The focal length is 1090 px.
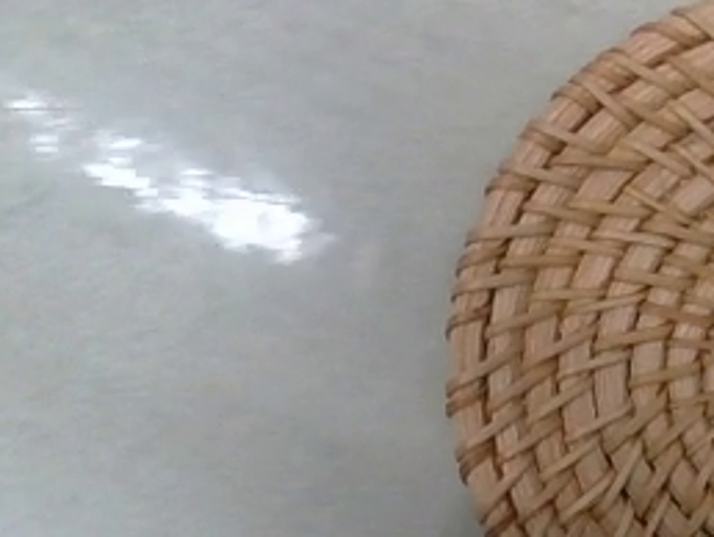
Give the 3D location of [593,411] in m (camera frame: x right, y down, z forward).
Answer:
(0.032, 0.019, 0.143)

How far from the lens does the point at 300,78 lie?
165mm

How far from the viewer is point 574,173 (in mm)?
148

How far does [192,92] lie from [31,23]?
2.5 centimetres

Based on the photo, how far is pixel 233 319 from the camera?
0.165m

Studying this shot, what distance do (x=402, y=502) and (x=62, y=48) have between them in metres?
0.081

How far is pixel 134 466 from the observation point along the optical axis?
6.55 inches

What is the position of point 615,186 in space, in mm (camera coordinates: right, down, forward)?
(35, -11, 147)

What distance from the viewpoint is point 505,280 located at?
14.8 centimetres

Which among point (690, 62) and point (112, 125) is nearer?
point (690, 62)

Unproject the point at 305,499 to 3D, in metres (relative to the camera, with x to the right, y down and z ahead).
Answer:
(-0.007, 0.034, 0.161)

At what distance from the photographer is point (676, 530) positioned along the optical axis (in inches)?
5.47

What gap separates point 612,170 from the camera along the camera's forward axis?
0.147 m

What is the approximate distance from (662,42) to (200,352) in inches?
3.10

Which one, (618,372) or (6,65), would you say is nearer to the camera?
(618,372)

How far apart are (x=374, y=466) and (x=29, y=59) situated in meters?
0.076

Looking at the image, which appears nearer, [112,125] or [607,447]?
[607,447]

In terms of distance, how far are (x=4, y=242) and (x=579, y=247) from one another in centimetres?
8.4

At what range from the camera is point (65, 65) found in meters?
0.172

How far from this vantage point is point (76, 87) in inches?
6.76

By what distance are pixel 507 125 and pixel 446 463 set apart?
0.160 feet
